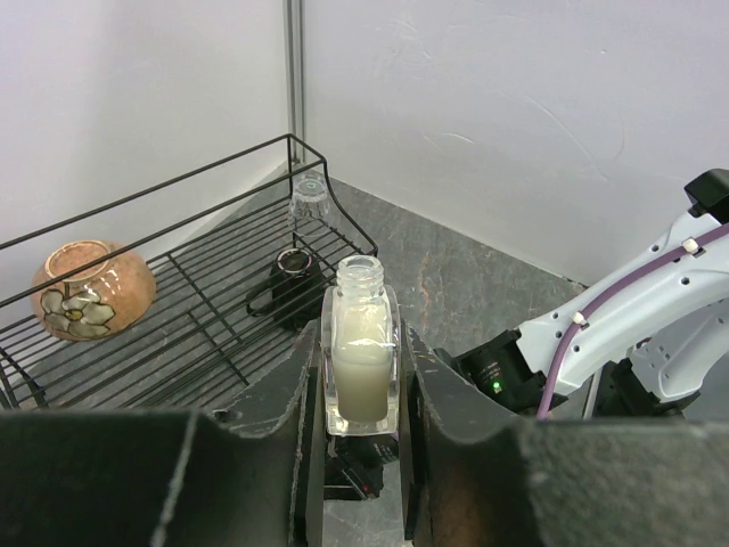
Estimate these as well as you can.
1. Find the distance between the point at column 672, row 299 and the camera. Give it in mm.
331 mm.
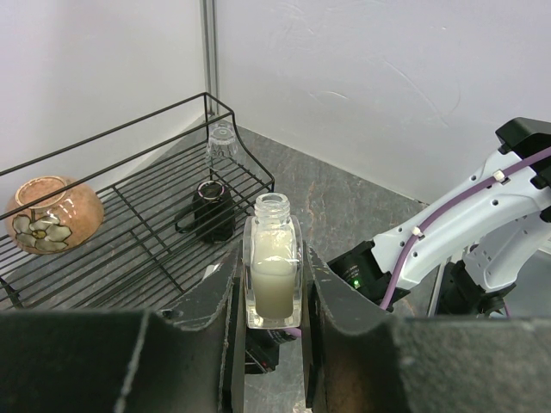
2. Find the distance between the point at column 421, row 35 and the camera. Give it in mm.
653 mm.
